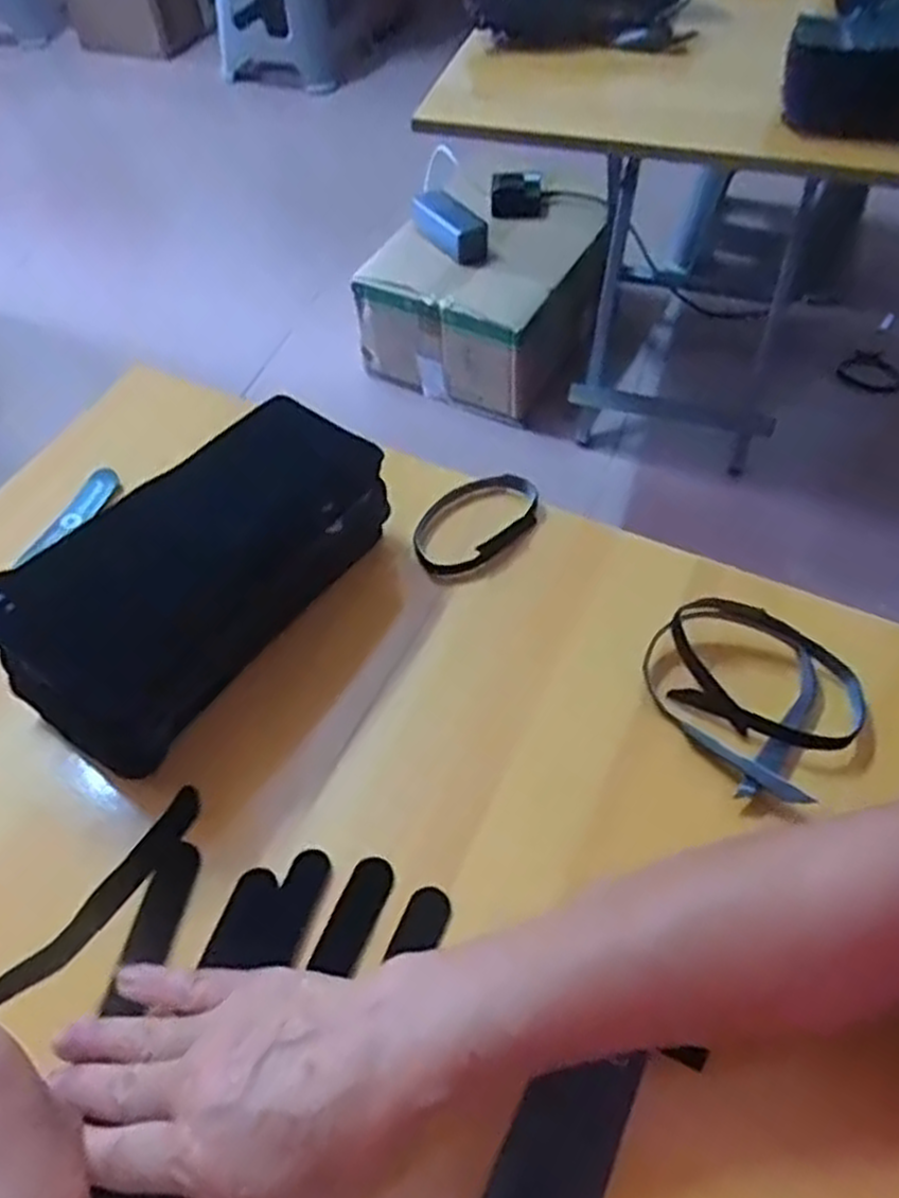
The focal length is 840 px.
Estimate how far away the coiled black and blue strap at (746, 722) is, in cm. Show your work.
Edges: (661, 626), (845, 749)
Real size: about 11.2 cm
Apparent size = sqrt((845 - 661)^2 + (749 - 626)^2) = 221 px
Depth = focal length * real size / apparent size = 840 * 11.2 / 221 = 42.6 cm
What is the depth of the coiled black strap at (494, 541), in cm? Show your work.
Edges: (420, 565), (530, 482)
Real size: about 8.4 cm
Apparent size = sqrt((530 - 420)^2 + (565 - 482)^2) = 138 px
Depth = focal length * real size / apparent size = 840 * 8.4 / 138 = 51.1 cm
